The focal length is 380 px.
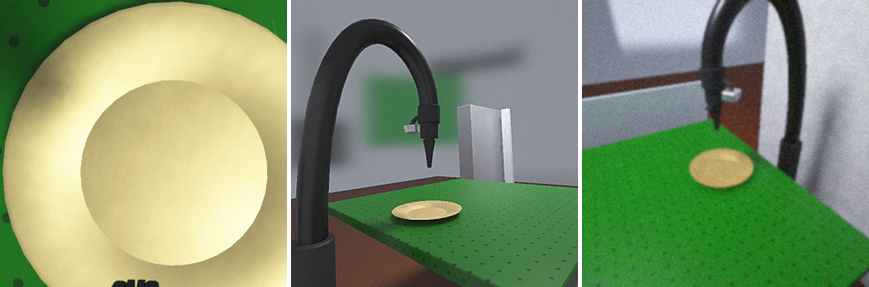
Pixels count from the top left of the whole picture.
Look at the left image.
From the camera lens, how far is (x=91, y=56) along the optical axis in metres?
0.246

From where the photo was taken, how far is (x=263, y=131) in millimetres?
248

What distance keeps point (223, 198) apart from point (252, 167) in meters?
0.029

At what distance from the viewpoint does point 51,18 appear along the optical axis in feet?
0.853

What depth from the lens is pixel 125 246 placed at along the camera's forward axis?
0.862ft

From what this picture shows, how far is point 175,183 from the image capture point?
25.7cm

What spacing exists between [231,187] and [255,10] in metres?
0.119

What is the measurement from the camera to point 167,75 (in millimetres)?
251

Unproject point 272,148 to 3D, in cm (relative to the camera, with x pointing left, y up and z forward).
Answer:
(-8.6, -0.3, 24.8)

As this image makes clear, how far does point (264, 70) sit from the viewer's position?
239 millimetres

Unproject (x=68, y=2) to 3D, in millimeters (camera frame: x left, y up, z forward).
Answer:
(49, 94, 258)

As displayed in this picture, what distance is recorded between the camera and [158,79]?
25.3 cm

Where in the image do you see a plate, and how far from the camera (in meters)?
[174,155], 0.256 meters

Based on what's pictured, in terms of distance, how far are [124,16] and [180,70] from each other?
1.93 inches
